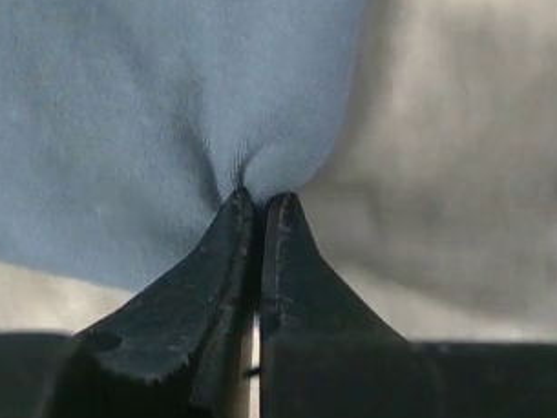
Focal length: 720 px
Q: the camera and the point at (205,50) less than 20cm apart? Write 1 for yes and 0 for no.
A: 1
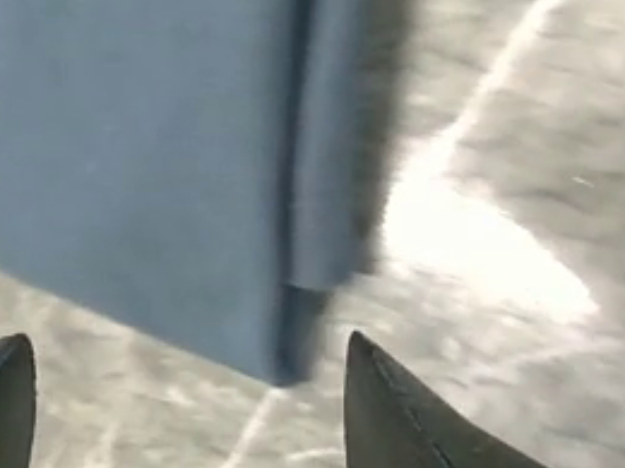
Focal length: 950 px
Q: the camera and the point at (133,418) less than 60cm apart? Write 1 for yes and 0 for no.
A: 1
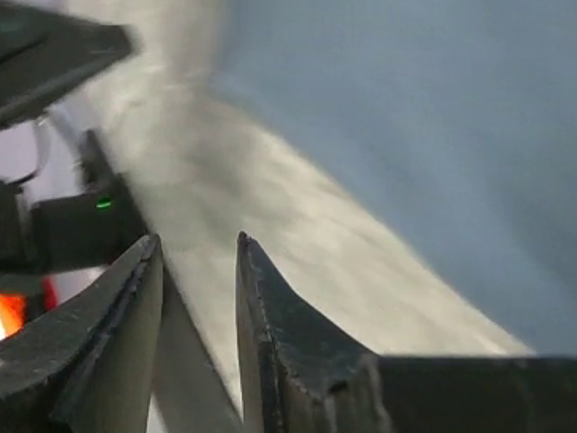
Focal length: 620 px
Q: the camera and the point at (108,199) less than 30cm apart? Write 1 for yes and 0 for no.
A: 0
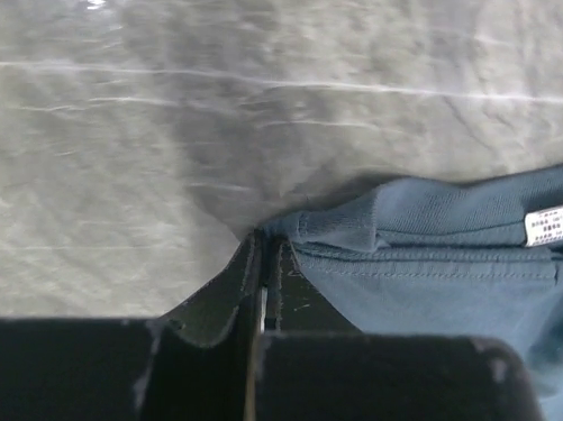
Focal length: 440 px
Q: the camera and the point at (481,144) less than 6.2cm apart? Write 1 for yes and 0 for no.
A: 0
